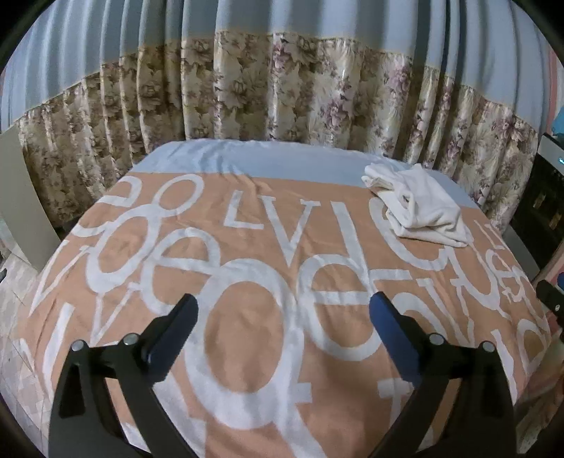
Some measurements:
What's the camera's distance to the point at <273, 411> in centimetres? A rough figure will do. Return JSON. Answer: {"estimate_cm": 14}
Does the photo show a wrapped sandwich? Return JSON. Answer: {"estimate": false}
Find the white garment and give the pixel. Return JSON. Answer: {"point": [421, 206]}
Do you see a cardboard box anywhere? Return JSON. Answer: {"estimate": false}
